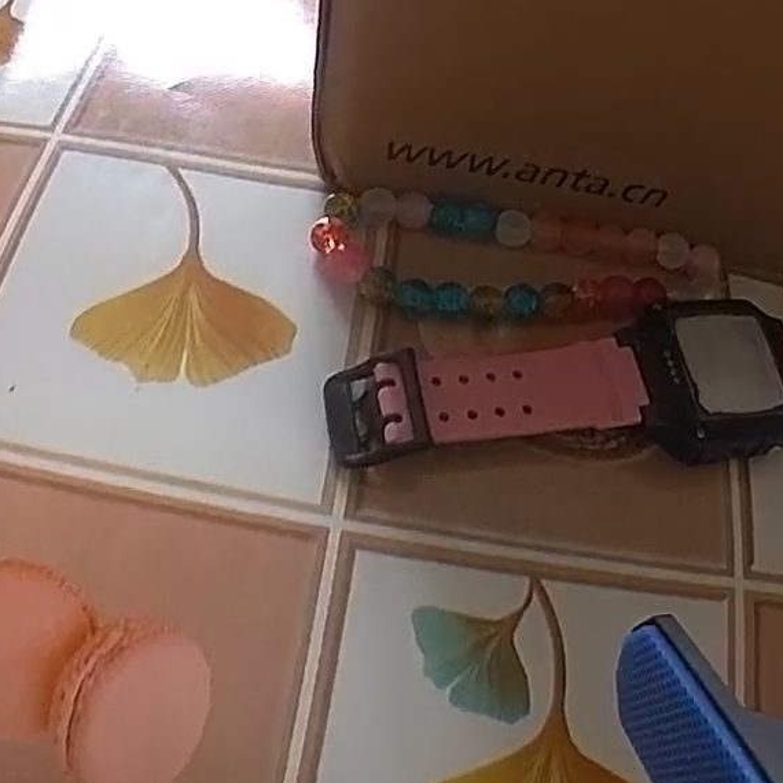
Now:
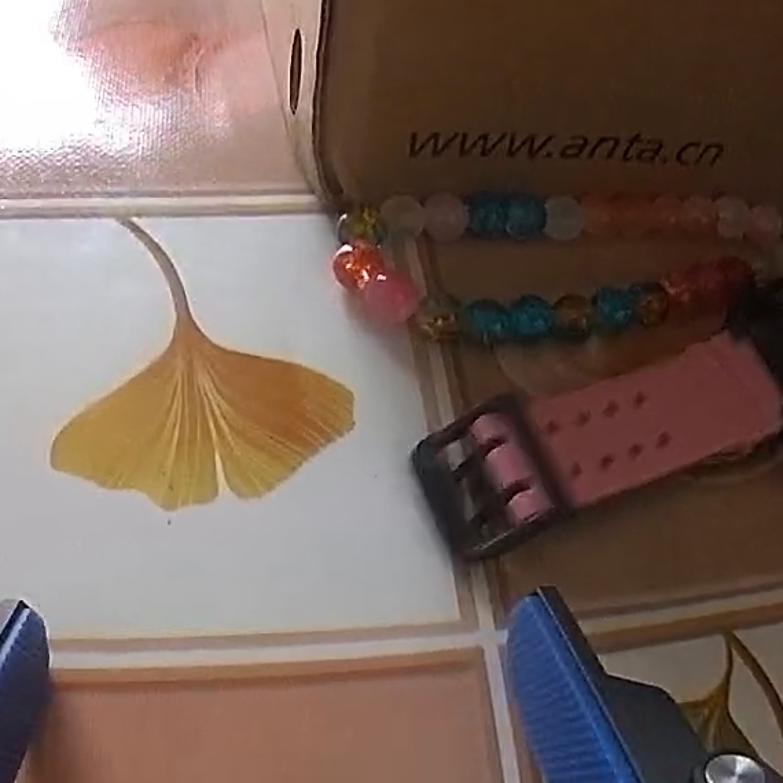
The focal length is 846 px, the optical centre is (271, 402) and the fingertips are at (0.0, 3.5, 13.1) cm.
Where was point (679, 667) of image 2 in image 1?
[481, 590]
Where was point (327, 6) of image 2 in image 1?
[322, 41]
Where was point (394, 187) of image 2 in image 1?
[375, 181]
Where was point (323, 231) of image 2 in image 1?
[317, 204]
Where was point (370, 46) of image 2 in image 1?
[351, 74]
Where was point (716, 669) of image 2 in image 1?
[513, 602]
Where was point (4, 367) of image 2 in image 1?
[56, 259]
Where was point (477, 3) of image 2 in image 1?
[433, 53]
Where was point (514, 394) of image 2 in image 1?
[415, 351]
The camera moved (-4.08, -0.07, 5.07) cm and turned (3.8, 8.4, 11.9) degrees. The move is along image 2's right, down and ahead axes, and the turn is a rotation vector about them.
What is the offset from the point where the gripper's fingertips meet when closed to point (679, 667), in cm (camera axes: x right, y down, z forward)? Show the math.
Match in image 1: (481, 590)
Lens distortion: too large to triangulate
Estimated depth ≈ 12.6 cm
Right of the camera ≈ 6.9 cm
Down from the camera ≈ 4.5 cm
From the fingertips = (right, down, depth) - fingertips = (6.9, 4.5, 12.6) - (0.0, 3.5, 13.1) = (6.9, 1.0, -0.5) cm
Between the fingers? no
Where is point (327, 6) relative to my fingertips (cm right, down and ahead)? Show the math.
Match in image 1: (322, 41)
Lens distortion: noticeable, but triangulation still works here
Without the rotation = (322, 41) rotated by (-3.8, -8.4, -11.9) degrees = (130, 113)
Shift in x = 130 - 327 = -197 px
Pixels from centre = 130 - 271 = -141 px
Depth = (focal length × move right - pixels from centre × move ahead) / shift = (846 × (-4.08) - (-141) × 5.07) / (-197) = (-3451.68 - (-714.87)) / (-197) = -2736.81 / (-197) = 13.9 cm
Right of the camera ≈ 1.0 cm
Down from the camera ≈ -7.1 cm
From the fingertips = (right, down, depth) - fingertips = (1.0, -7.1, 13.9) - (0.0, 3.5, 13.1) = (1.0, -10.6, 0.8) cm
Between the fingers? no
